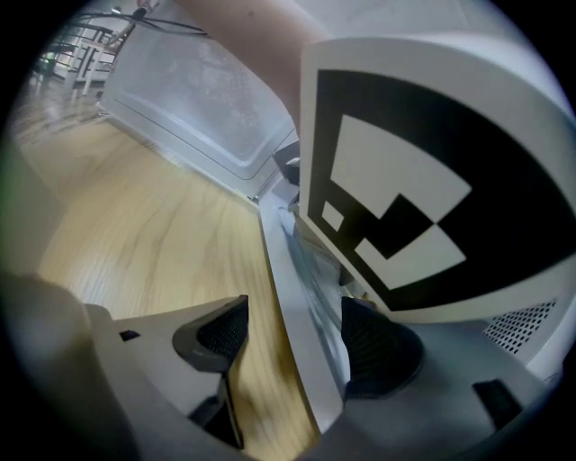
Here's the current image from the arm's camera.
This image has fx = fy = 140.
Which of these two is further from the camera: the spot at x=192, y=222, the spot at x=246, y=108? spot at x=246, y=108
Which of these two is further from the camera: the spot at x=247, y=246, the spot at x=273, y=352? spot at x=247, y=246
Which of these two is further from the camera: the spot at x=220, y=212, the spot at x=256, y=321? spot at x=220, y=212
how far away is the spot at x=246, y=108 from the spot at x=273, y=352
[centimetres] Just the number. 28.7
Give the 3D distance separating the spot at x=192, y=222 and the spot at x=220, y=212. [centimetres] Just the number. 4.8
depth of the spot at x=249, y=121
[centimetres] Just the number. 16.1
